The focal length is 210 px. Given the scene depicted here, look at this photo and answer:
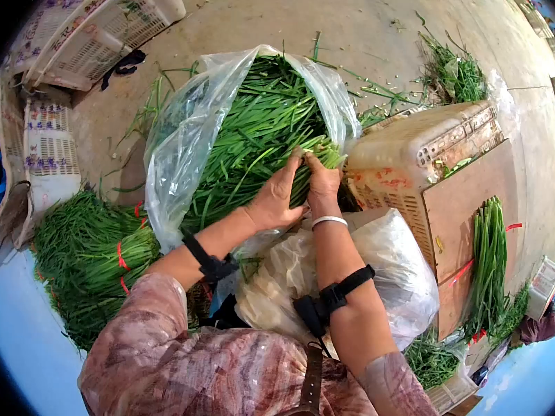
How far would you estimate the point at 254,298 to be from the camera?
326 mm

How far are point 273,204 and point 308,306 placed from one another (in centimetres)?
17.1

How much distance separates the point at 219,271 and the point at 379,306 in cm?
27.5

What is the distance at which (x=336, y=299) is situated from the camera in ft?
0.85

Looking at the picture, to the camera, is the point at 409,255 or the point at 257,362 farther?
the point at 409,255

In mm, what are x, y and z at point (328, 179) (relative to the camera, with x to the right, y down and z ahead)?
(89, -51, 367)

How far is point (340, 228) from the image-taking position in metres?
0.33

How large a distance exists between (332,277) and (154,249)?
441 millimetres

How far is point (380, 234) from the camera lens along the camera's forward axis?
1.043 ft

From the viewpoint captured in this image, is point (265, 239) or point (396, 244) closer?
point (396, 244)

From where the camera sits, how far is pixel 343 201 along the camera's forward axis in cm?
65.4

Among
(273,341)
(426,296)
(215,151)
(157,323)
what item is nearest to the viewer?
(157,323)

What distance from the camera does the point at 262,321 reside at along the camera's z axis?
0.30 meters

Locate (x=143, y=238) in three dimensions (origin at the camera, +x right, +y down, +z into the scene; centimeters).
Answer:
(-35.4, 7.9, 47.6)

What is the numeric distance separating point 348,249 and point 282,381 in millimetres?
211

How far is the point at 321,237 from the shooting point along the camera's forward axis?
0.34 m

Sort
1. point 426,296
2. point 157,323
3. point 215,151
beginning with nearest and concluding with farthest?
1. point 157,323
2. point 426,296
3. point 215,151

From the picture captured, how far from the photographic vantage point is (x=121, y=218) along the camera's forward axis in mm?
579

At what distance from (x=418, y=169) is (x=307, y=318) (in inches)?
12.28

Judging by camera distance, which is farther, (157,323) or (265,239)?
(265,239)

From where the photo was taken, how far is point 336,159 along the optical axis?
371 mm

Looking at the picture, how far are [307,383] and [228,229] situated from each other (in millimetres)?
258

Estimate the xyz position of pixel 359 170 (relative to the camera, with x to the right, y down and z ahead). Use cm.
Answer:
(22.0, -10.1, 53.8)
